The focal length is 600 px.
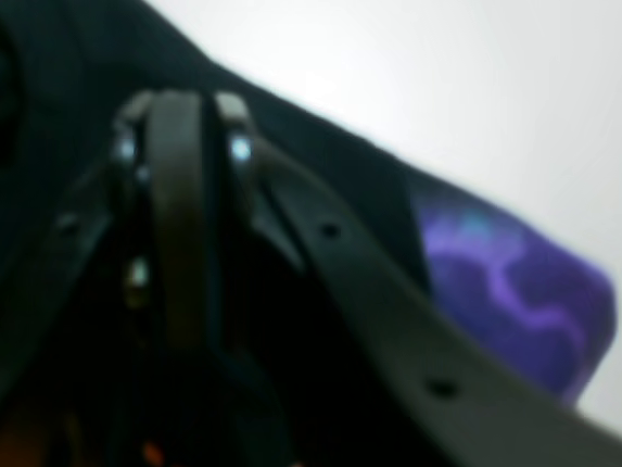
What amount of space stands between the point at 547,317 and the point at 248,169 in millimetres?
83

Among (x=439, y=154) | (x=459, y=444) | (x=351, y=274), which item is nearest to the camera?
(x=459, y=444)

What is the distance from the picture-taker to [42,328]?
0.063 metres

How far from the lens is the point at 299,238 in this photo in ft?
0.276

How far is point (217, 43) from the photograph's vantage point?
239 millimetres

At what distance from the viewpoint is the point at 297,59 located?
0.778 ft

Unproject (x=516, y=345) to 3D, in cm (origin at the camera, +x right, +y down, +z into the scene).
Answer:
(4.3, 2.4, 14.0)

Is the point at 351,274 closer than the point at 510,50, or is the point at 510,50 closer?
the point at 351,274

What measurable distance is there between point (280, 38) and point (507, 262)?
0.141 m

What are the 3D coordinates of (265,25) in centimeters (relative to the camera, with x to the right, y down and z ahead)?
(-1.9, -8.7, 24.3)

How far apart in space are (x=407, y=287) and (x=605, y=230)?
16.4 centimetres

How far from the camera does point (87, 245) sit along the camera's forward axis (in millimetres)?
79

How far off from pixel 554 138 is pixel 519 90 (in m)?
0.022

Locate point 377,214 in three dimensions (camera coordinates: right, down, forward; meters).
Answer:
(0.015, -0.005, 0.149)

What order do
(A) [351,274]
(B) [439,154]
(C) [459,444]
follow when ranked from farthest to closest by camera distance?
(B) [439,154], (A) [351,274], (C) [459,444]

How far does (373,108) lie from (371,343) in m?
0.176

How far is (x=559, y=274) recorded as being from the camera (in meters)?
0.147

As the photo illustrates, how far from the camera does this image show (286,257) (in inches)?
3.34

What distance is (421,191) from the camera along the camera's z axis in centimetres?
15.1

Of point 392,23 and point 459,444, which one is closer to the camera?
point 459,444

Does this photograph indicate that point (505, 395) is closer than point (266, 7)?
Yes

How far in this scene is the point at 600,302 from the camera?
15.3 cm
